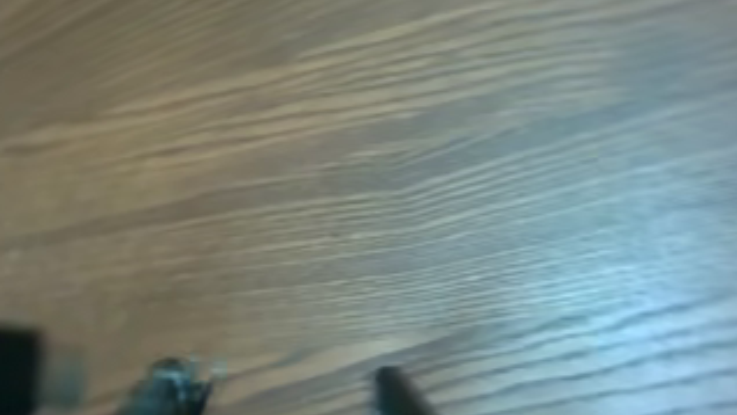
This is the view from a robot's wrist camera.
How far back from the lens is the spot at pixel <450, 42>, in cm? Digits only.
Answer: 39.0
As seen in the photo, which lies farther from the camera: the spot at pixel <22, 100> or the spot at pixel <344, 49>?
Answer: spot at pixel <22, 100>
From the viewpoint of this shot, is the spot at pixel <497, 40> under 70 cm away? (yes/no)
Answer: Yes.
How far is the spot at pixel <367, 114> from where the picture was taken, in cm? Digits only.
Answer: 39.6
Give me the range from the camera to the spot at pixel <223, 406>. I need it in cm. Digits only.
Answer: 37.9
